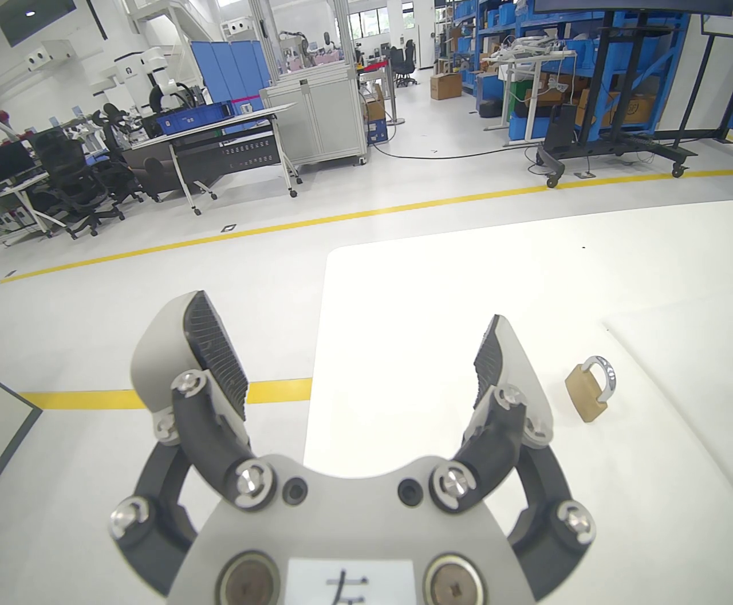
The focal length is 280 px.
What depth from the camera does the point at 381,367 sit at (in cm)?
32.5

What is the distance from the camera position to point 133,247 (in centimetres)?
250.4

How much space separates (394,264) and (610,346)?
29.5cm

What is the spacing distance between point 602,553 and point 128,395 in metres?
1.721

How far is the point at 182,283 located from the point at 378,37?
7369 mm

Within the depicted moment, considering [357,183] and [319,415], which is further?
[357,183]

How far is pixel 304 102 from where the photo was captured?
8.645 ft

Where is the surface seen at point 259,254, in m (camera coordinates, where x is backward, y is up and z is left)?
(-1.962, 0.345, 0.697)

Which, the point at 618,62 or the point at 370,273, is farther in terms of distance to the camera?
the point at 618,62

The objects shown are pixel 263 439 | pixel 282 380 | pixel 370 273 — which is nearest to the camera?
pixel 370 273

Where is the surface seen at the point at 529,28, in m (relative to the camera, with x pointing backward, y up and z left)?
(-3.239, 3.590, -2.269)

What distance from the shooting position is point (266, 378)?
1.212 meters

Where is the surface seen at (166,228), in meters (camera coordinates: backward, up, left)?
(-2.663, 0.742, 1.901)

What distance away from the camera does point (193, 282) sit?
1.868m

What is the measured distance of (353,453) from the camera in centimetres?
26.6

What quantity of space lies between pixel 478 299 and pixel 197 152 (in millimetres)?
3034

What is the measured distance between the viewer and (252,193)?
288.2 cm

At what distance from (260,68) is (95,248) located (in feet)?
18.941

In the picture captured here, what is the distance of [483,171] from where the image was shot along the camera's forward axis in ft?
7.617

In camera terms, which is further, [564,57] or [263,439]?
[564,57]

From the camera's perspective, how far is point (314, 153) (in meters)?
2.946

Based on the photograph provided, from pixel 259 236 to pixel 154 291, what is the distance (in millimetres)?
839

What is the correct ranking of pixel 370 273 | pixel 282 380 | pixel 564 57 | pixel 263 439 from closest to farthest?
pixel 370 273 → pixel 263 439 → pixel 282 380 → pixel 564 57
